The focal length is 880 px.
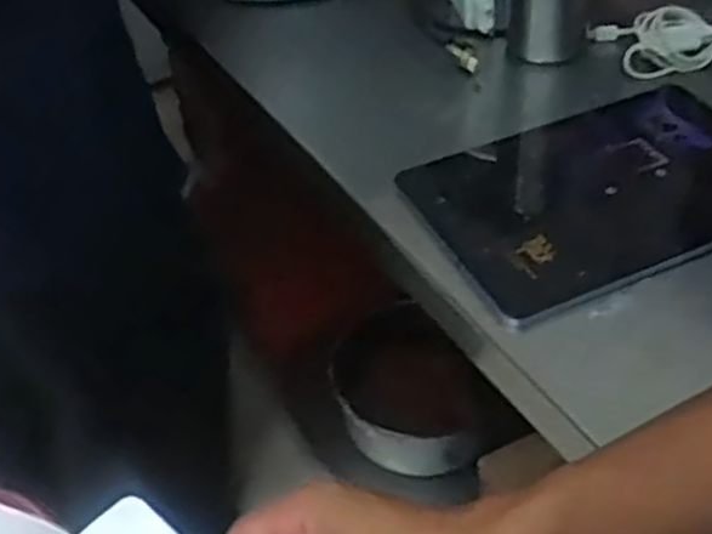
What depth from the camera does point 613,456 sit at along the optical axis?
393mm

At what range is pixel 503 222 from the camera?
587 millimetres

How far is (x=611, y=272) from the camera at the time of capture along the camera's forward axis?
548 mm

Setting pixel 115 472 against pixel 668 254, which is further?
pixel 115 472

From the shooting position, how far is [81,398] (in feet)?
3.836

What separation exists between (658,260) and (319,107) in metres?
0.409

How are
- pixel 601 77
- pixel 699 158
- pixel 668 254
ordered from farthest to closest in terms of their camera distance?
pixel 601 77
pixel 699 158
pixel 668 254

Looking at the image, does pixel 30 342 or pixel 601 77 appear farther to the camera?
pixel 30 342

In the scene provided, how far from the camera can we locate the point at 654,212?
23.33 inches

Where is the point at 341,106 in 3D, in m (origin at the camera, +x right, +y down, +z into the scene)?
(-0.014, -0.154, 0.845)

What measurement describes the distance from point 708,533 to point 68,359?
907mm

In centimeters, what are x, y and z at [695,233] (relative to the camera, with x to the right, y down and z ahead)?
(22.4, -2.2, 57.5)

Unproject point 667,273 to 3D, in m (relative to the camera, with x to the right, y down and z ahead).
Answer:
(0.195, 0.004, 0.548)

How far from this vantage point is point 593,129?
64.3 centimetres

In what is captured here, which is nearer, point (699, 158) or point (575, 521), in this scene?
point (575, 521)

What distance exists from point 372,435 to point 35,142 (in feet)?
1.695

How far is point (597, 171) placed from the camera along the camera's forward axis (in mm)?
614

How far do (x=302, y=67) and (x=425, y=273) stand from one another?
349 mm

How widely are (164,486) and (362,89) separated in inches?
28.34

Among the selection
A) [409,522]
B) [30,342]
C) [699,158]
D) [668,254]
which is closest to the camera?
[409,522]

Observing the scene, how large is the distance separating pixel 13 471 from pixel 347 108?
71.0 cm

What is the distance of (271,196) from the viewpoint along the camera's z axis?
1034 mm

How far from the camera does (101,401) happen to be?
1.178 m
